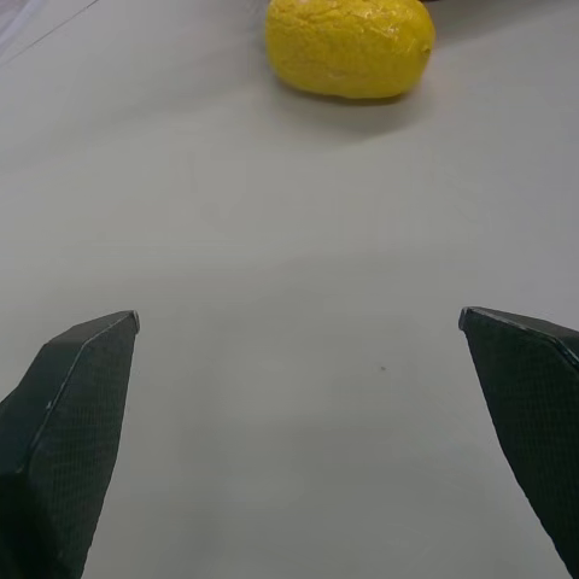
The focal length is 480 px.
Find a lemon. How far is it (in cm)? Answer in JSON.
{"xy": [351, 48], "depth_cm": 19.0}
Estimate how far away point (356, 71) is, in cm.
19.4
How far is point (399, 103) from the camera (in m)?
0.202
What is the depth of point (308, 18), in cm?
19.7
